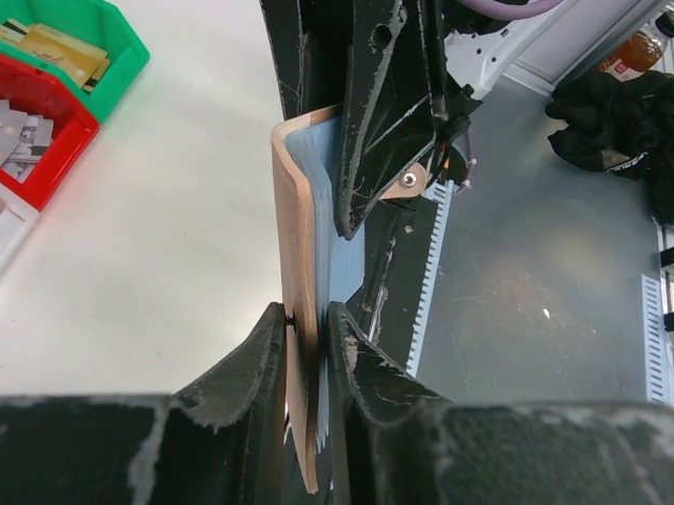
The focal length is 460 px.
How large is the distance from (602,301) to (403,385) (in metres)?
0.703

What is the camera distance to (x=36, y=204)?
429mm

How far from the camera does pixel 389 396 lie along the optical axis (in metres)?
0.076

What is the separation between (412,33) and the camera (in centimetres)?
18.3

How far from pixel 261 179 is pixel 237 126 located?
0.265ft

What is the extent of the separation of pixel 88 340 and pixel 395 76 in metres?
0.388

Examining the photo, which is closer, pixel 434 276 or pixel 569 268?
pixel 434 276

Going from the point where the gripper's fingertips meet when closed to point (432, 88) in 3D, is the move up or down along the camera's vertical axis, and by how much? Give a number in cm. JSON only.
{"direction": "up", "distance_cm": 9.3}

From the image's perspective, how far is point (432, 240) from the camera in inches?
24.14

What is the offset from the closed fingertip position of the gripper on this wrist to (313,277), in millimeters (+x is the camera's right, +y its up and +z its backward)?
(3, 12, 24)

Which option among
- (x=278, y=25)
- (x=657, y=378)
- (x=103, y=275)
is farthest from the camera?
(x=657, y=378)

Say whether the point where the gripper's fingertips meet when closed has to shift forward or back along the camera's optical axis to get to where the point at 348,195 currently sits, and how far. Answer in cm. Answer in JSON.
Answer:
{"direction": "forward", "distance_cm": 3.3}

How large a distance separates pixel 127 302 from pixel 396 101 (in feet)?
1.208

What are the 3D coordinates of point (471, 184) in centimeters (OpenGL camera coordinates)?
(19.6, 10.0, -67.9)

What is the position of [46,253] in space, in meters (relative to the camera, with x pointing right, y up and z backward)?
(-0.295, -0.001, -0.445)

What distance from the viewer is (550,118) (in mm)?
803

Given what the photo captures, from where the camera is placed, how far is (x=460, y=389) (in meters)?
0.544

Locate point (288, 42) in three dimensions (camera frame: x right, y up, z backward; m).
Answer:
(-0.021, 0.090, -0.194)

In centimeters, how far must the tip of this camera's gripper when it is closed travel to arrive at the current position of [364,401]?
7.8

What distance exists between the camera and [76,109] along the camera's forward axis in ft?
1.516

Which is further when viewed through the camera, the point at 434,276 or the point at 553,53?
the point at 553,53

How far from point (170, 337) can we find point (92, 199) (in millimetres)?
175

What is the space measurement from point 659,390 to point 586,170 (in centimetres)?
35.6

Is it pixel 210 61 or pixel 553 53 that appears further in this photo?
pixel 553 53

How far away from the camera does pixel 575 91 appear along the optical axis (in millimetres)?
781

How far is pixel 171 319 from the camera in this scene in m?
0.462

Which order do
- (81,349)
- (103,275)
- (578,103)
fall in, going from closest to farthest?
1. (81,349)
2. (103,275)
3. (578,103)
